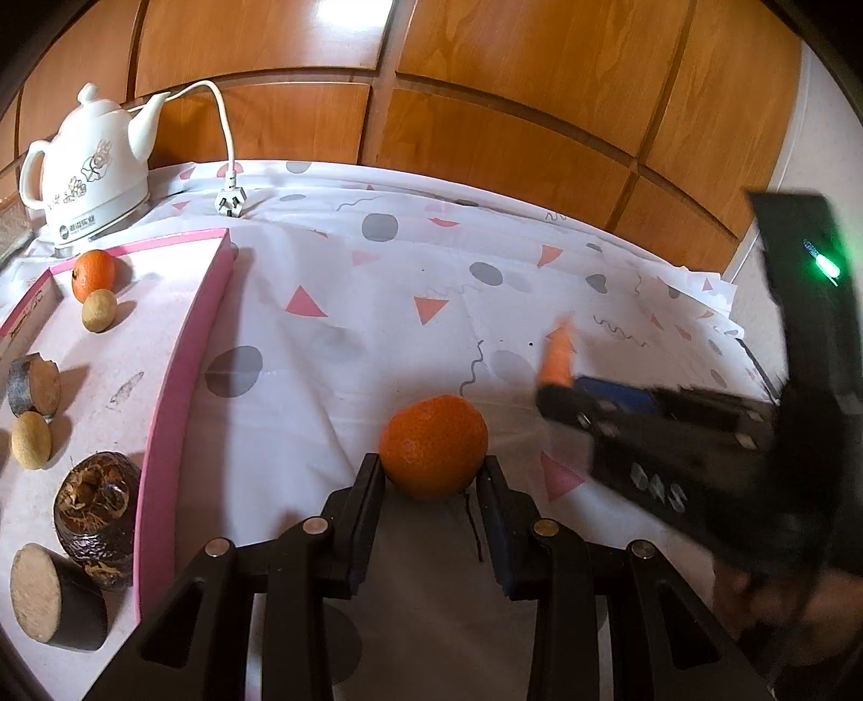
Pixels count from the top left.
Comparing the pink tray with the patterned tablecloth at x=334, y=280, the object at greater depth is the patterned tablecloth.
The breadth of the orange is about 38mm.
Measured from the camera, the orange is 103mm away.
